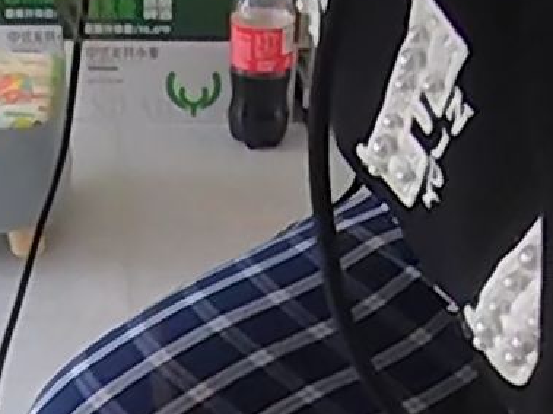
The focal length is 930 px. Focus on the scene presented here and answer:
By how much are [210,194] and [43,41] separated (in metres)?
0.428

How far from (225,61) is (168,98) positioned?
126mm

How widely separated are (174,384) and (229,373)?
29 millimetres

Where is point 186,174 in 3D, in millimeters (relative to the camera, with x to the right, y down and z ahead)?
(-173, -63, 1773)

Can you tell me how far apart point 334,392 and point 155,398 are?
0.299ft

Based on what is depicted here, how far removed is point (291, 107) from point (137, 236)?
37.4 cm

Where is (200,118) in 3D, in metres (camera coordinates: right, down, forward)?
(-0.144, -0.168, 1.768)

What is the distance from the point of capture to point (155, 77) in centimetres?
171.9

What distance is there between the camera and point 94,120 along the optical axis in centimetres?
169.1

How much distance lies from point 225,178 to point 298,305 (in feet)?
4.299

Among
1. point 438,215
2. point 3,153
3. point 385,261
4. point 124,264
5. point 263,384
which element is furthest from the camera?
point 124,264

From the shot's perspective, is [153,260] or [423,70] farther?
[153,260]

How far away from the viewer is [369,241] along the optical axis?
53.5 cm

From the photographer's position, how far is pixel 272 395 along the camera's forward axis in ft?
1.529

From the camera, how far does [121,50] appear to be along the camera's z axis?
5.524 ft

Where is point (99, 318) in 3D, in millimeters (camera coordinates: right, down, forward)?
(-327, 207, 1700)

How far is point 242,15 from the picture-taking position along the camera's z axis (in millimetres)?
1592

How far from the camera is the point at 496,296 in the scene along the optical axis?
299 mm

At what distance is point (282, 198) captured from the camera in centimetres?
181.1

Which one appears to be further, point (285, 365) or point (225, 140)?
point (225, 140)

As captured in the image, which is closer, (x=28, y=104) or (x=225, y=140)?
(x=28, y=104)

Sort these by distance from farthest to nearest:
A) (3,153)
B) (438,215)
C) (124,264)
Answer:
1. (124,264)
2. (3,153)
3. (438,215)

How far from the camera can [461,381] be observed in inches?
19.31
